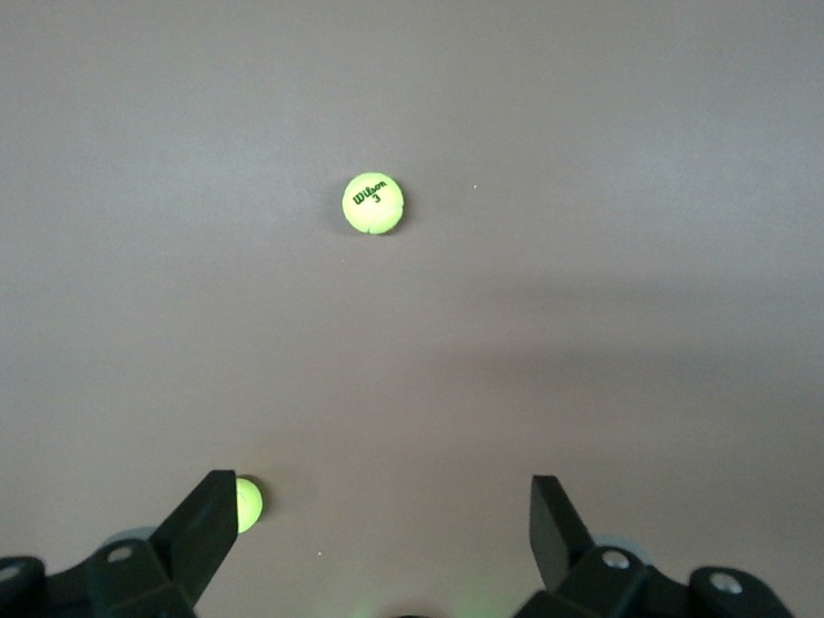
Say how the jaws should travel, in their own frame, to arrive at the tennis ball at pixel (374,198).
3.6 centimeters left; 15.4 centimeters up; 39.2 centimeters forward
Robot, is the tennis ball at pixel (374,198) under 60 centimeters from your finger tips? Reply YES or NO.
YES
